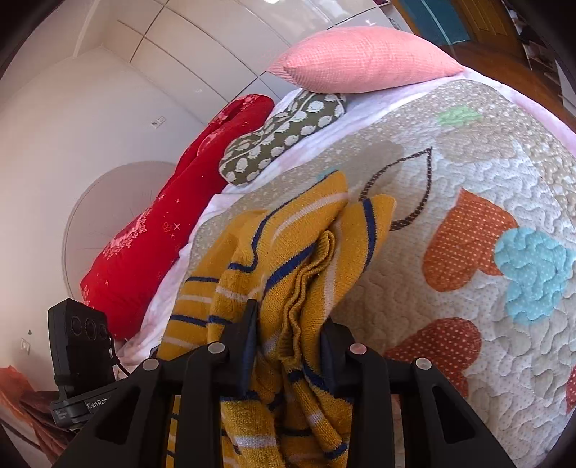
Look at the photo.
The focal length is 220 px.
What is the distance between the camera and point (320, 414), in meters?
0.081 meters.
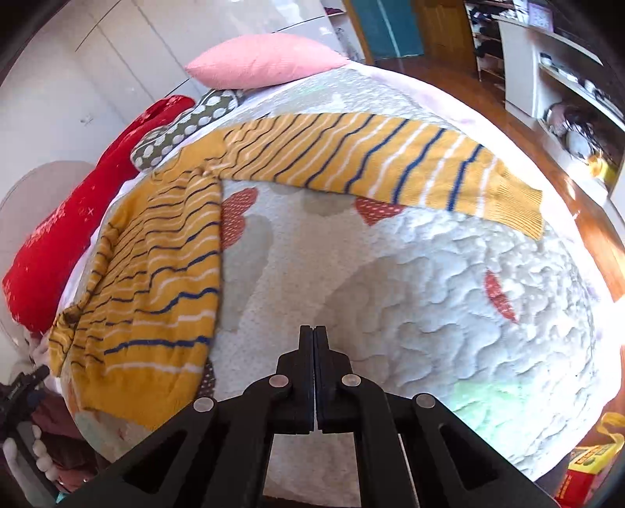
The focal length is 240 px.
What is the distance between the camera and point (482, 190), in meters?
0.139 meters.
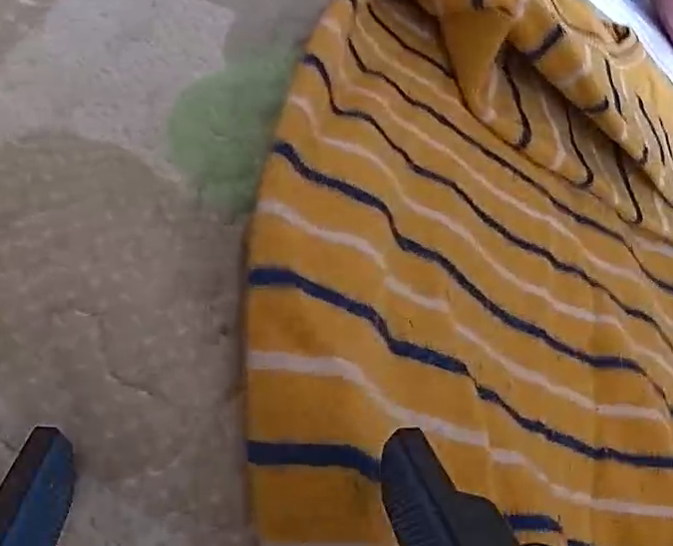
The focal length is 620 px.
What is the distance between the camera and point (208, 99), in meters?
0.189 meters.
